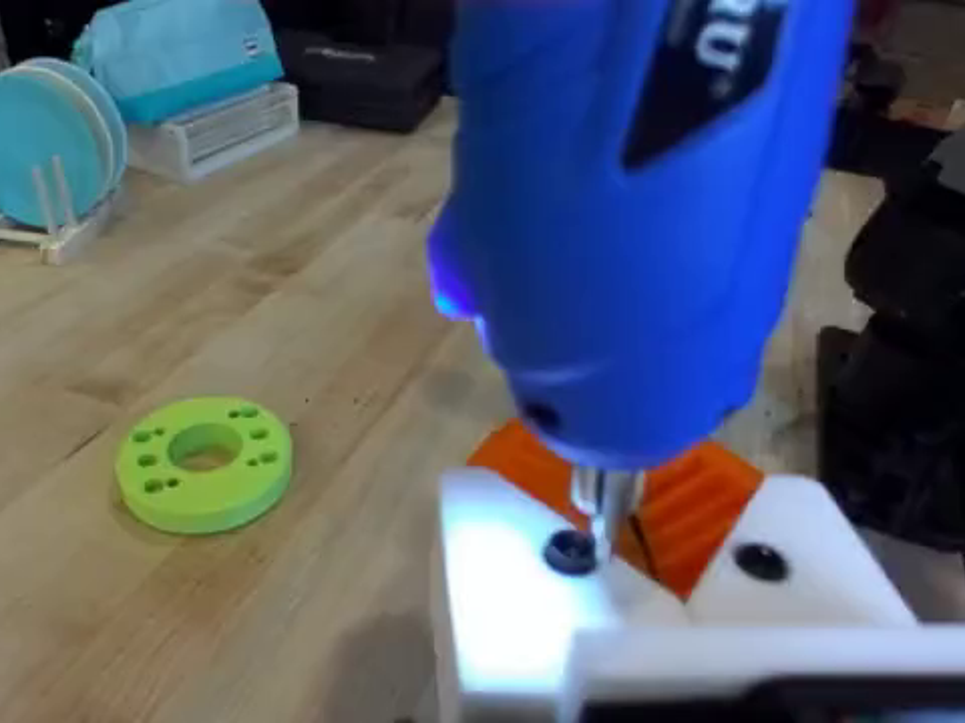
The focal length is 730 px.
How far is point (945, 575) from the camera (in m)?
0.373
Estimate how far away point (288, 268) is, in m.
0.591
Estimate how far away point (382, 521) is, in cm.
38.2
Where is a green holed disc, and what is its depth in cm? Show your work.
Position in the image: (206, 452)
Edges: (117, 465), (290, 465)
Apparent size = 290 − 117 = 173 px
True size ≈ 8.8 cm
Distance = focal length × true size / apparent size = 730 × 8.8 / 173 = 37.1 cm
